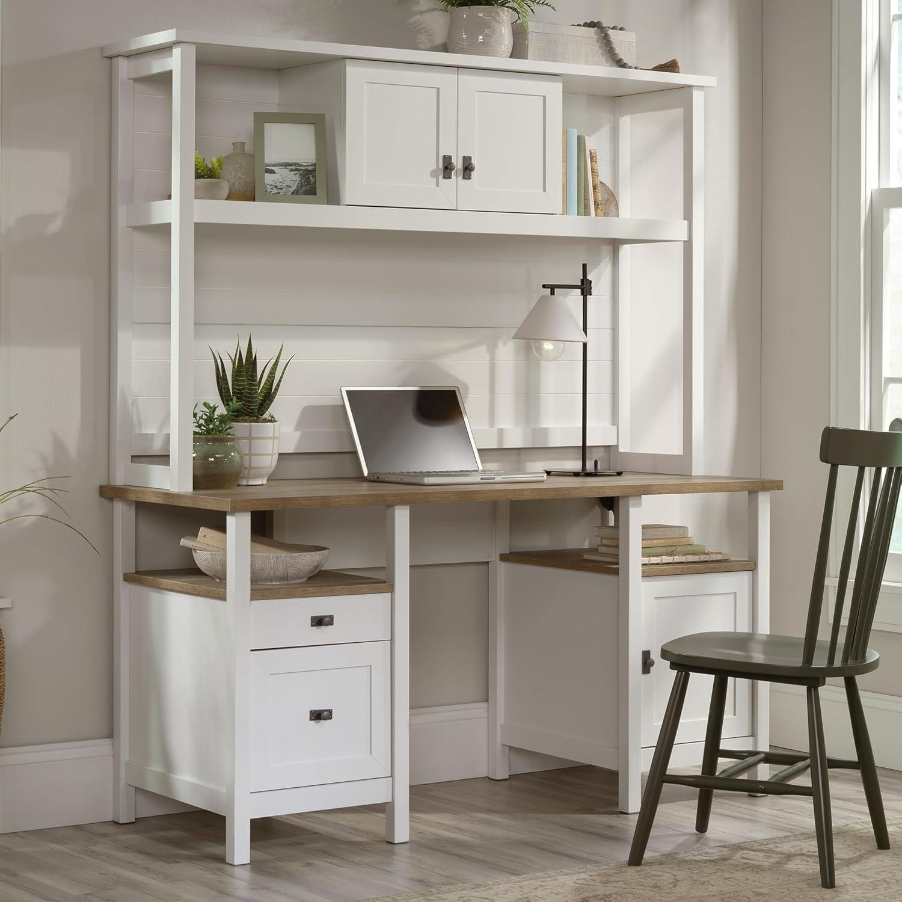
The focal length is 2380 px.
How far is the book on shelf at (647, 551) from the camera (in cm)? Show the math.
Edge pixels: (598, 552), (708, 551)
Actual size ~ 28.8 cm
Apparent size = sqrt((708 - 598)**2 + (552 - 551)**2) = 110 px
Depth = focal length * actual size / apparent size = 2380 * 28.8 / 110 = 623.1 cm
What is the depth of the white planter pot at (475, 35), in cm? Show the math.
Edge pixels: (447, 32), (513, 32)
Actual size ~ 17.0 cm
Apparent size = 513 - 447 = 66 px
Depth = focal length * actual size / apparent size = 2380 * 17.0 / 66 = 613.0 cm
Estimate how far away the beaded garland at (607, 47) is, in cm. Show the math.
Edge pixels: (587, 21), (636, 69)
Actual size ~ 18.8 cm
Apparent size = sqrt((636 - 587)**2 + (69 - 21)**2) = 69 px
Depth = focal length * actual size / apparent size = 2380 * 18.8 / 69 = 648.5 cm
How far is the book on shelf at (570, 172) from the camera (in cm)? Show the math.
Edge pixels: (571, 128), (570, 215)
Actual size ~ 23.5 cm
Apparent size = sqrt((571 - 570)**2 + (215 - 128)**2) = 87 px
Depth = focal length * actual size / apparent size = 2380 * 23.5 / 87 = 642.9 cm
